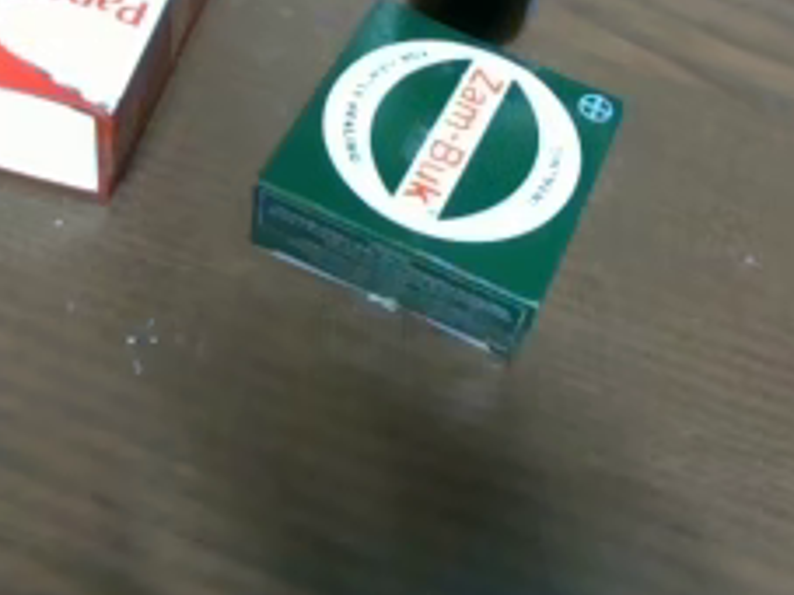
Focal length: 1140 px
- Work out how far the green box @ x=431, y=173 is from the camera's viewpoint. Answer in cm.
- 23.6 cm
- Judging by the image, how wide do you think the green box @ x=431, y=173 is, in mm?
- 61 mm
